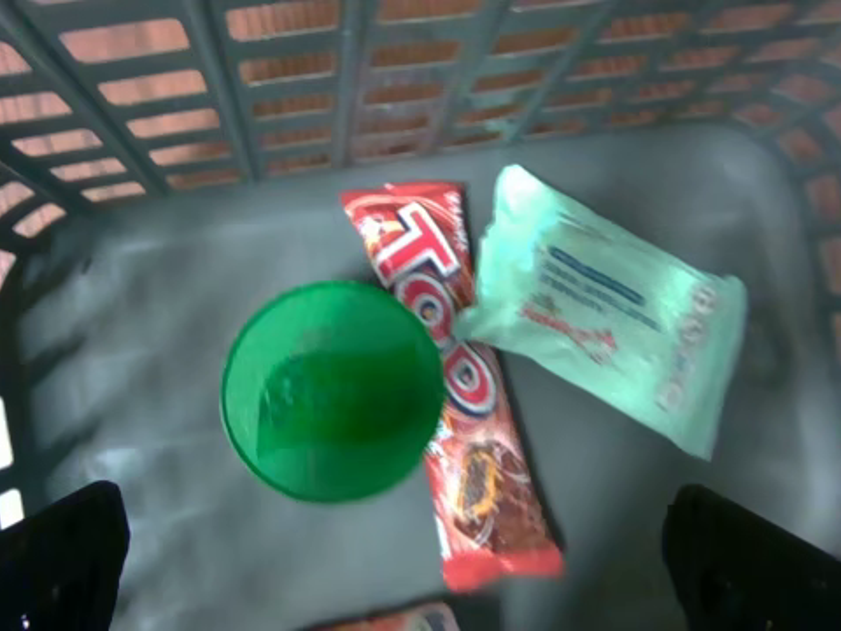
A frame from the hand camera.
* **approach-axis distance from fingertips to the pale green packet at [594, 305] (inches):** 5.7
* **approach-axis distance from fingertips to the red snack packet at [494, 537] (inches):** 4.1
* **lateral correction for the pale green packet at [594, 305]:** right
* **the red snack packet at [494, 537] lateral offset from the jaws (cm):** 4.5 right
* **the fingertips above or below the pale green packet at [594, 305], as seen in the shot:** below
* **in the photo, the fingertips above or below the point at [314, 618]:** above
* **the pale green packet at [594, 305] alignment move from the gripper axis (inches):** 3.3 right, 1.1 down
